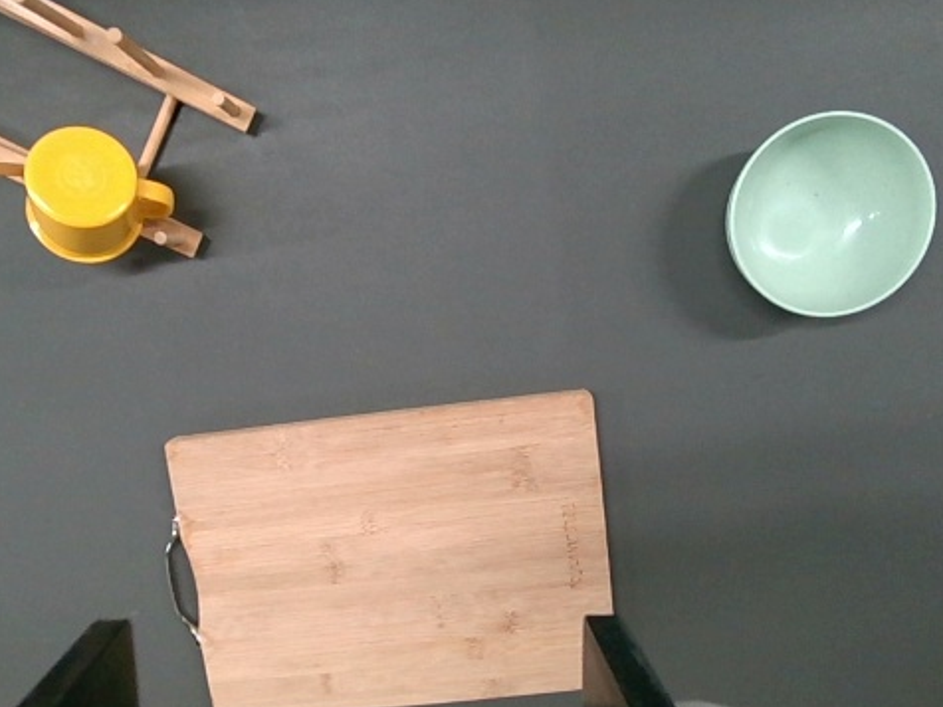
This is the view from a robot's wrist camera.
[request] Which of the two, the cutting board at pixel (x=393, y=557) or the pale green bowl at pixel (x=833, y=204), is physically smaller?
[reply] The pale green bowl.
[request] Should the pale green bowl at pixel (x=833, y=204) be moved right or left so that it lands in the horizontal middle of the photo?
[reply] Left.
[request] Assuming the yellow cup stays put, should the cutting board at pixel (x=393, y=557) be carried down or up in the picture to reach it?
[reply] Up.
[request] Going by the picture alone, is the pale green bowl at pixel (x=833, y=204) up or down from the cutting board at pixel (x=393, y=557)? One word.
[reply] Up.
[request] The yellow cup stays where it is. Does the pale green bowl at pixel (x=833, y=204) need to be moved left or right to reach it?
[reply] Left.
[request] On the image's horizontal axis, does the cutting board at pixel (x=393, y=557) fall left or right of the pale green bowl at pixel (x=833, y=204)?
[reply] Left.
